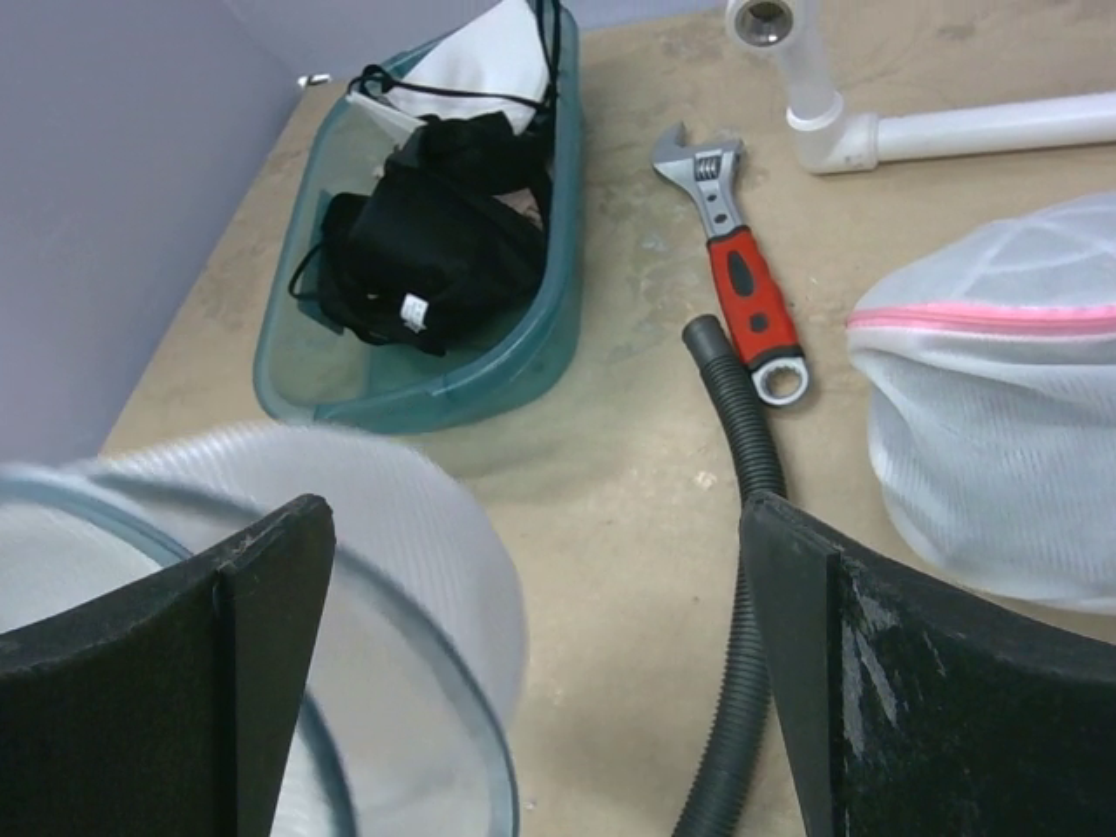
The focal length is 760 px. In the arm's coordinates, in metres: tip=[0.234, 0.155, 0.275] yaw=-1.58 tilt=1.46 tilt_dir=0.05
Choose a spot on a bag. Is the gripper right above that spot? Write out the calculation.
Bag: at (1061, 344)
Going straight down, the gripper lands at: (808, 726)
Offset right in the picture ≈ 0.129 m
Offset up in the picture ≈ 0.102 m
Picture right, in the arm's axes = (cos(yaw), sin(yaw)) = (cos(-1.58), sin(-1.58)) = (-0.009, -1.000)
Picture up, in the arm's axes = (-sin(yaw), cos(yaw)) = (1.000, -0.009)
Move = offset right × picture right + offset up × picture up = 0.129 × (-0.009, -1.000) + 0.102 × (1.000, -0.009) = (0.101, -0.130) m
Goal = tip + move = (0.234, 0.155) + (0.101, -0.130) = (0.335, 0.025) m
Length of the move = √(0.101² + (-0.130)²) = 0.165 m
Lined up (within 0.02 m)? 0.165 ≥ 0.02, so no
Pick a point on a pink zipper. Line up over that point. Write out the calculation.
Pink zipper: at (973, 318)
Going straight down, the gripper lands at: (808, 726)
Offset right in the picture ≈ 0.105 m
Offset up in the picture ≈ 0.116 m
Picture right, in the arm's axes = (cos(yaw), sin(yaw)) = (cos(-1.58), sin(-1.58)) = (-0.009, -1.000)
Picture up, in the arm's axes = (-sin(yaw), cos(yaw)) = (1.000, -0.009)
Move = offset right × picture right + offset up × picture up = 0.105 × (-0.009, -1.000) + 0.116 × (1.000, -0.009) = (0.115, -0.106) m
Goal = tip + move = (0.234, 0.155) + (0.115, -0.106) = (0.349, 0.049) m
Length of the move = √(0.115² + (-0.106)²) = 0.156 m
Lined up to begin with (within 0.02 m)? 0.156 ≥ 0.02, so no
